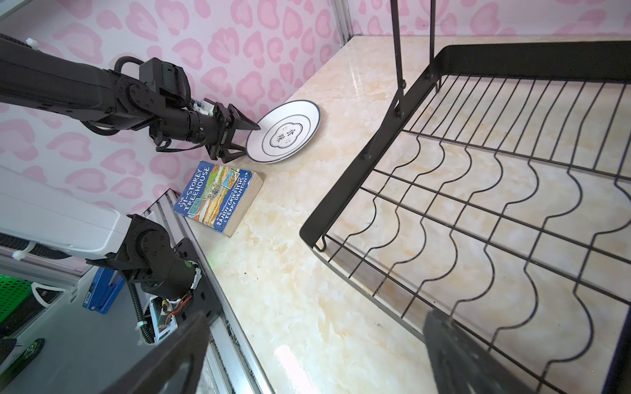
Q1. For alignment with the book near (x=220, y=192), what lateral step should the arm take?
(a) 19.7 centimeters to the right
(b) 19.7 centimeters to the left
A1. b

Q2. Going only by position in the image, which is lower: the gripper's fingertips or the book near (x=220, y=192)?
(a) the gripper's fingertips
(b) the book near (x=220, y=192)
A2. a

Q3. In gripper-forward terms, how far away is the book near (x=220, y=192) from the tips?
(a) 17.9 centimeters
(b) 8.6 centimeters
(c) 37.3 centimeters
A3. c

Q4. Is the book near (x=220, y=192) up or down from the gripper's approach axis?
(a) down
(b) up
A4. a

